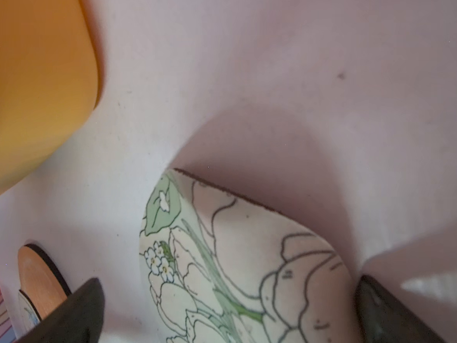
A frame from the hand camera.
Laterally, the tulip-print coaster at (251, 285) lies away from the gripper tips by 0.2 in right.
The tulip-print coaster at (251, 285) lies ahead of the gripper tips, along the gripper axis, by 0.2 in.
